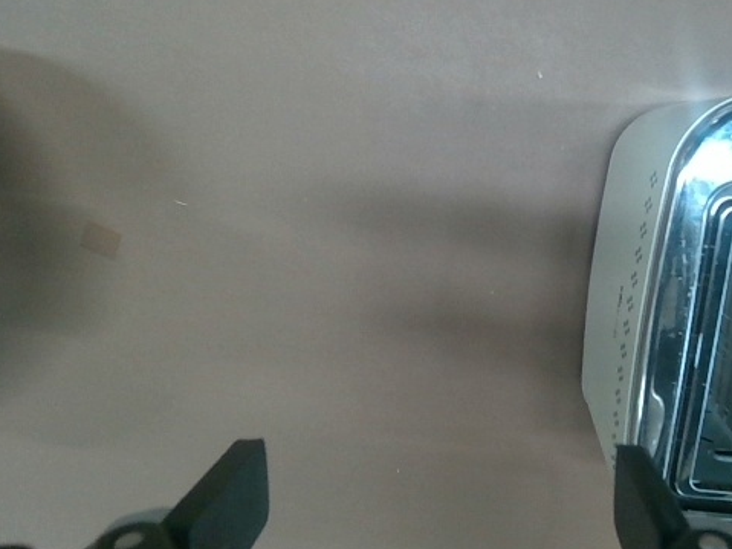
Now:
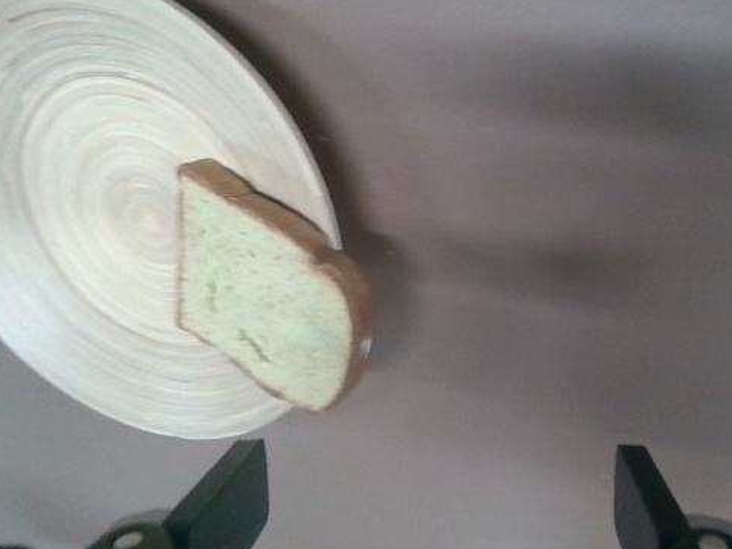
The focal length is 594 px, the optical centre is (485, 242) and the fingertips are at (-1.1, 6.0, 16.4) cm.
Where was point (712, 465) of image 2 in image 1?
[473, 456]
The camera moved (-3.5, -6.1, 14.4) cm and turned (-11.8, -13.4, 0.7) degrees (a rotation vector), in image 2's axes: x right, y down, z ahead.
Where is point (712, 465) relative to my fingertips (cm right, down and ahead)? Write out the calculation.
Match in image 1: (473, 456)
Lens distortion: small
Corrected for the turn = (473, 456) rotated by (11.8, 13.4, -0.7) degrees = (613, 328)
Disparity in y = 328 − 465 = -137 px
Pixels from centre = 328 − 242 = 86 px
Depth = (focal length × move down − pixels from centre × move ahead) / disparity = (594 × (-6.1) − 86 × 14.4) / (-137) = (-3623.4 − 1238.4) / (-137) = -4861.8 / (-137) = 35.5 cm
Right of the camera ≈ 13.7 cm
Down from the camera ≈ 13.5 cm
Offset = (right, down, depth) − fingertips = (13.7, 13.5, 35.5) − (-1.1, 6.0, 16.4) = (14.8, 7.5, 19.1) cm
Between the fingers? no
